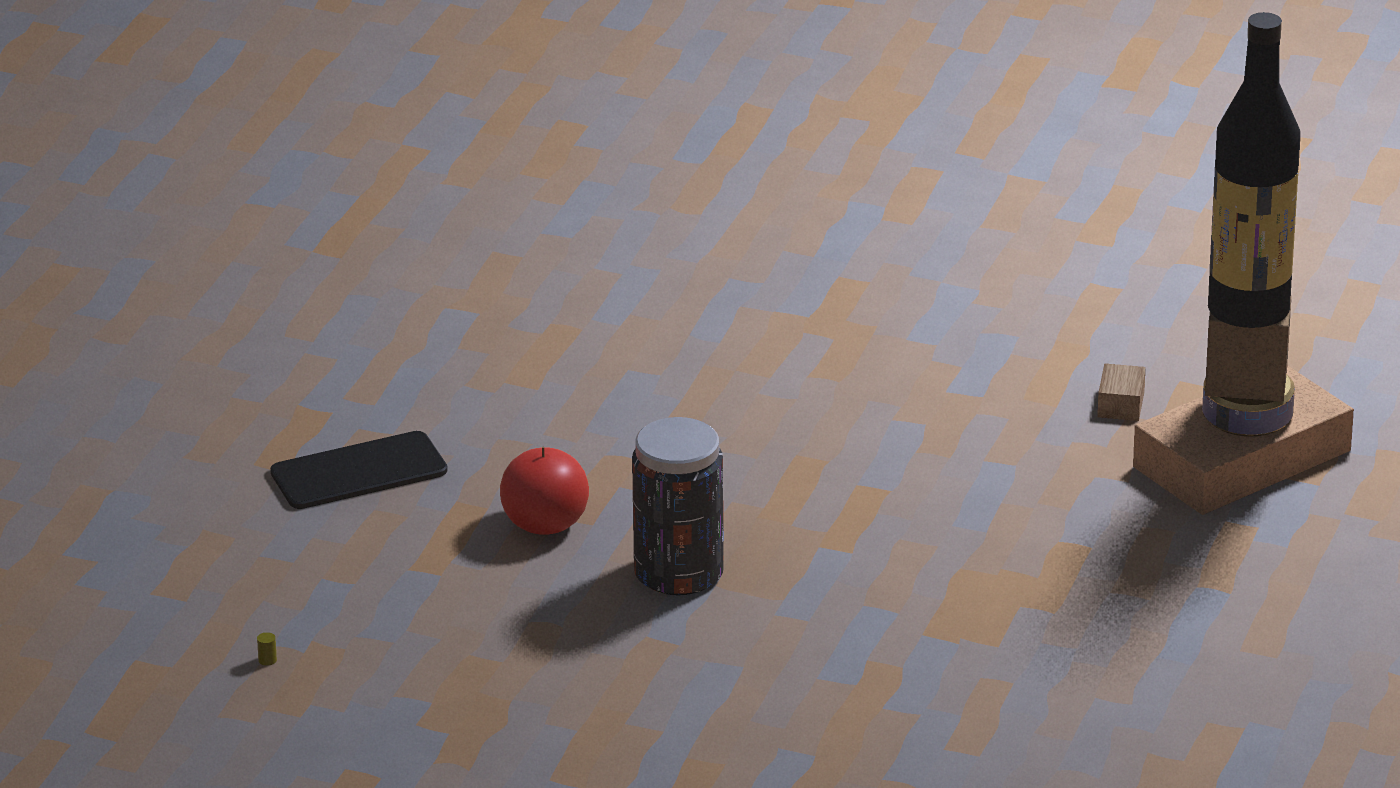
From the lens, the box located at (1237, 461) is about sixteen feet away.
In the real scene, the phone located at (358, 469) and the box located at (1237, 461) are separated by three feet, point to point.
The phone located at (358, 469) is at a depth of sixteen feet.
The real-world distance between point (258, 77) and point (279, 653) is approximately three feet.
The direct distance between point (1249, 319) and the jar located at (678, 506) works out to two feet.
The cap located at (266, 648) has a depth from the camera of sixteen feet.
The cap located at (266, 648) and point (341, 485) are one foot apart.
